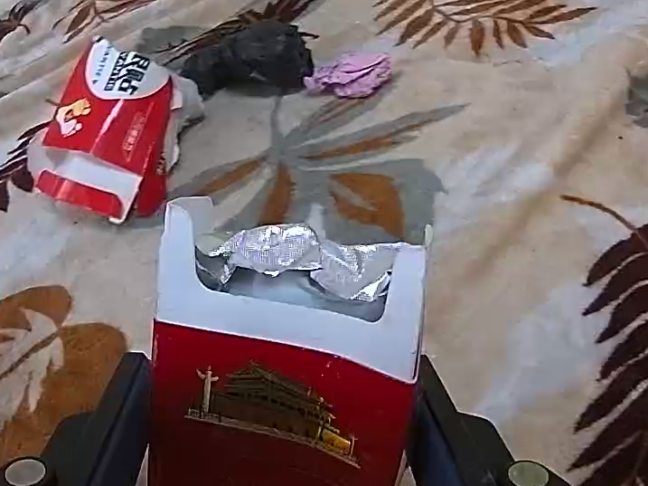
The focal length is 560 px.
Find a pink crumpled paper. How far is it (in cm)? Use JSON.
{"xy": [354, 72], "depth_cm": 30.4}
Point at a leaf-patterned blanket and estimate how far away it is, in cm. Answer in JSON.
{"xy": [598, 182], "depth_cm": 22.3}
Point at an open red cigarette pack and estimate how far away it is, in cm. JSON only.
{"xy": [282, 408], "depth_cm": 10.1}
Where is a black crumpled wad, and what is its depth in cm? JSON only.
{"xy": [255, 60], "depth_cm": 31.5}
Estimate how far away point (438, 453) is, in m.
0.086
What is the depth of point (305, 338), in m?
0.100
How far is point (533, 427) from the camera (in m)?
0.157
